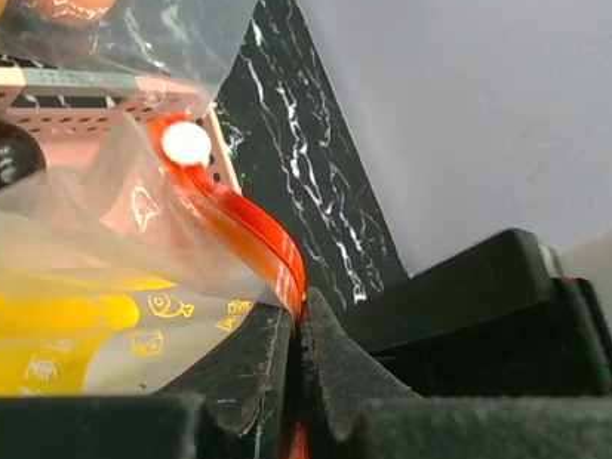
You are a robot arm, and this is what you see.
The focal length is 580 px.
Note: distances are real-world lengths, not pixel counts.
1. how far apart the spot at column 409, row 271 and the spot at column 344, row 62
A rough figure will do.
29 centimetres.
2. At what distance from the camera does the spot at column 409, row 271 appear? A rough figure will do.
78 centimetres.
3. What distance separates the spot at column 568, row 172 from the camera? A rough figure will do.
66 centimetres.
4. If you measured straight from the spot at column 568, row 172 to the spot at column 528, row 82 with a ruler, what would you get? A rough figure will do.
11 centimetres.
